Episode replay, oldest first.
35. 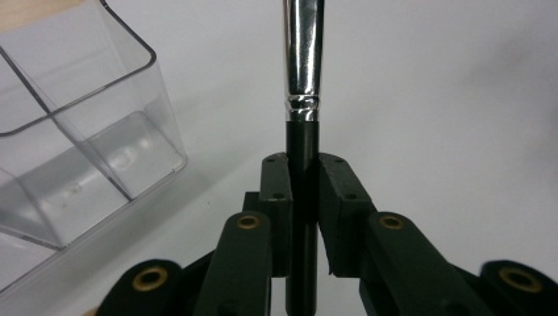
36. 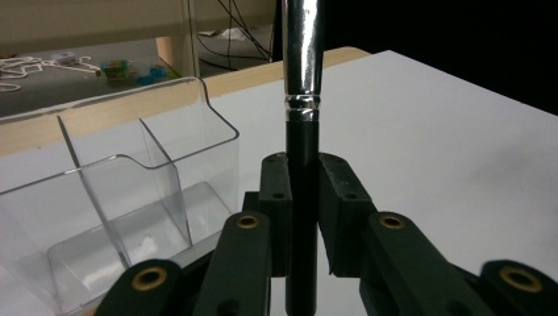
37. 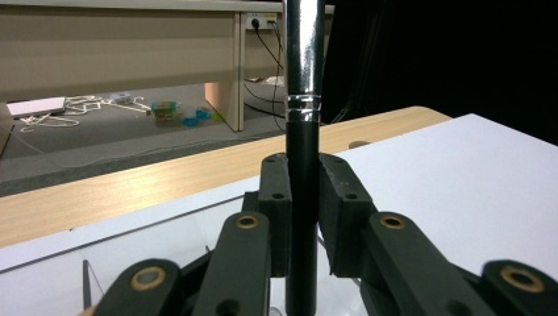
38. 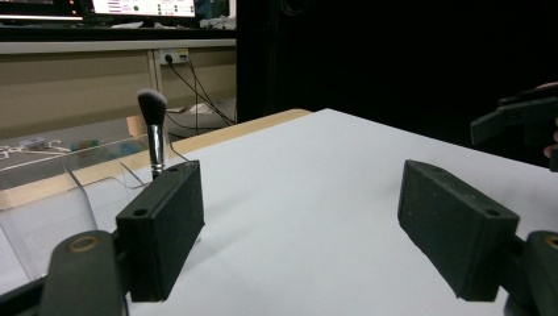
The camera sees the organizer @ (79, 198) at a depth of 190 millimetres.
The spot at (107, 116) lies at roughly 1522 millimetres from the camera.
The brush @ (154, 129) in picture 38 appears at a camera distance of 263 millimetres.
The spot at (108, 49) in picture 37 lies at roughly 1250 millimetres from the camera.
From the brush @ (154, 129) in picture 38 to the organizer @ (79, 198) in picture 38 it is 93 millimetres.
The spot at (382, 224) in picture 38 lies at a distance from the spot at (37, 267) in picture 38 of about 317 millimetres.
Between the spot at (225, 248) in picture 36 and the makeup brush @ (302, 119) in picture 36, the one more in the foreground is the spot at (225, 248) in picture 36.
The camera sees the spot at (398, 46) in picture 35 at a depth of 276 millimetres.
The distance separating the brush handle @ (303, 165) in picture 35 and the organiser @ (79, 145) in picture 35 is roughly 91 millimetres.
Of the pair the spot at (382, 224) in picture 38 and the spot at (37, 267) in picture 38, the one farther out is the spot at (382, 224) in picture 38.
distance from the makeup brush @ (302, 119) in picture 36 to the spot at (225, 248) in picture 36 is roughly 49 millimetres
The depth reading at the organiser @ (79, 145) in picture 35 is 114 millimetres.
